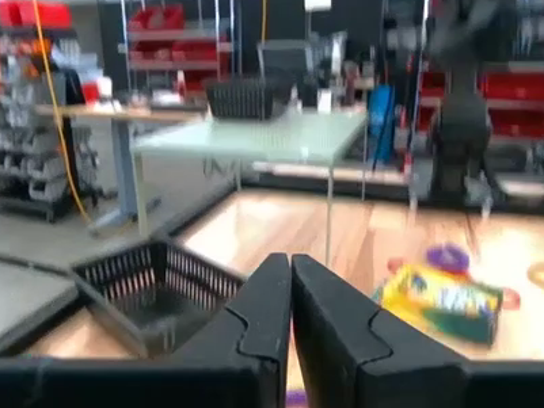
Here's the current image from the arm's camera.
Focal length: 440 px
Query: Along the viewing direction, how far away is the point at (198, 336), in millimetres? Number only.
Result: 66
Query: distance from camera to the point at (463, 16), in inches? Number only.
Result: 15
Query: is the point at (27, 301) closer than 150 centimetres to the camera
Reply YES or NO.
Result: NO
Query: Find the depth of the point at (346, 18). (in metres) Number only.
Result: 3.97
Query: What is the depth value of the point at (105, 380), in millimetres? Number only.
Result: 34
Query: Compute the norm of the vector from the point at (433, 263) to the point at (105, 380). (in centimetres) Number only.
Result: 55
